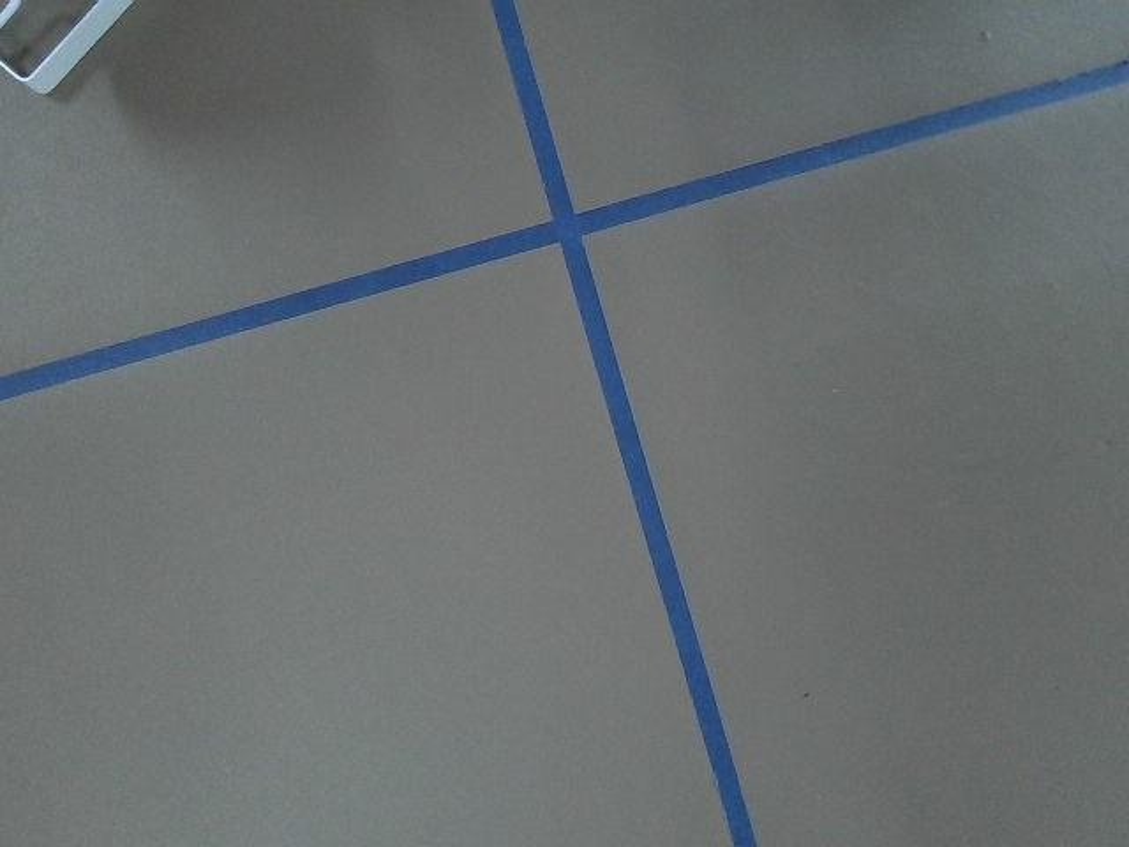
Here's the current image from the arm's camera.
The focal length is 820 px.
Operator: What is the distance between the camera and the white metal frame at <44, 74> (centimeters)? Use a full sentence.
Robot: From the lens, the white metal frame at <44, 74> is about 36.3 centimeters away.
